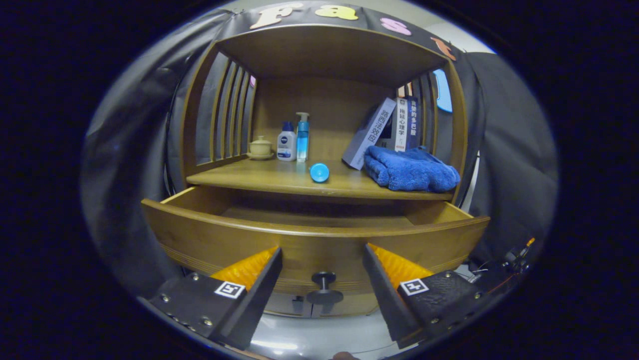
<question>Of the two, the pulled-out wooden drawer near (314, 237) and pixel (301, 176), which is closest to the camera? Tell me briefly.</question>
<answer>The pulled-out wooden drawer near (314, 237), I think.</answer>
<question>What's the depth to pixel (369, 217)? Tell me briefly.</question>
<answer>It's 398 millimeters away.</answer>
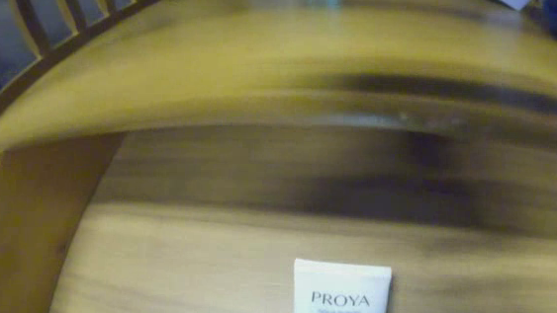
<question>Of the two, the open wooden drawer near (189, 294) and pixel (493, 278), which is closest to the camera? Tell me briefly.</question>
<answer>Pixel (493, 278), I think.</answer>
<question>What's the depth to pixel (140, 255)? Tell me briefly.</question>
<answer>It's 211 millimeters away.</answer>
